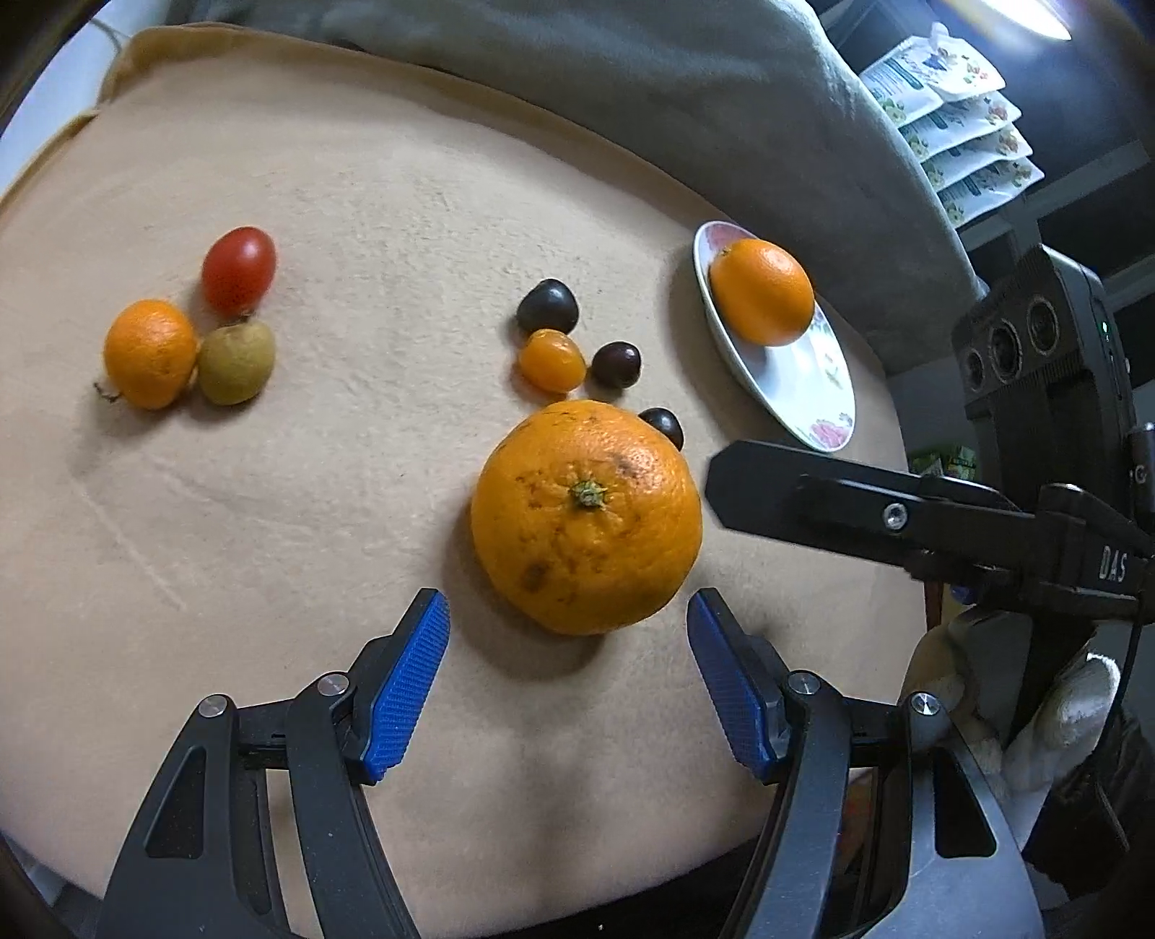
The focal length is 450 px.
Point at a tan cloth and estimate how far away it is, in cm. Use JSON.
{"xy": [304, 506], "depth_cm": 12.5}
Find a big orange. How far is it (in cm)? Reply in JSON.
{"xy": [585, 517], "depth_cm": 11.7}
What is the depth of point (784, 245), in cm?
32.3
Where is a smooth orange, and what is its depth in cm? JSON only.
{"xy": [762, 291], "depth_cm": 22.9}
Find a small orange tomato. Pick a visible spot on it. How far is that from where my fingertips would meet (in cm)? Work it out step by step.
Where the fingertips would meet: pixel (568, 596), depth ≈ 13.1 cm
Small orange tomato: pixel (553, 360), depth ≈ 17.3 cm
Ahead = object depth - fingertip depth = 17.3 - 13.1 = 4.2 cm
Right of the fingertips ≈ -0.6 cm
Down from the fingertips ≈ -8.2 cm
Total distance = √(ahead² + right² + down²) = √(4.2² + (-0.6)² + (-8.2)²) = 9.2 cm
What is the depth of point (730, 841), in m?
0.168
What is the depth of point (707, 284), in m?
0.248
